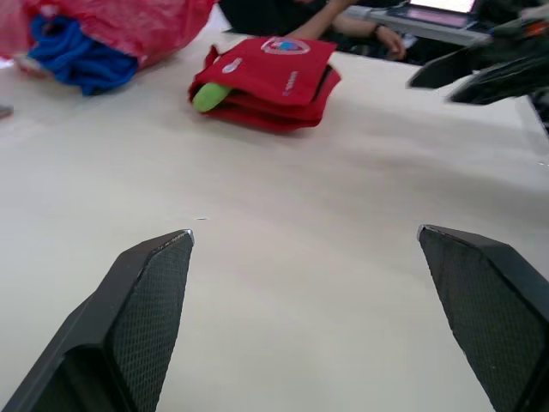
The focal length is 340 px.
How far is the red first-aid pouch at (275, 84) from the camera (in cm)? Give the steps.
Physical span ~ 16.1 cm
Opposite edges: (195, 77), (332, 89)
Span in pixels = sqrt((332 - 195)**2 + (89 - 77)**2) = 138 px
Distance = focal length * physical span / span in pixels = 340 * 16.1 / 138 = 39.7 cm
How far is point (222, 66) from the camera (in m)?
0.398
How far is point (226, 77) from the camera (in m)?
0.382
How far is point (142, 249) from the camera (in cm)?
7.8
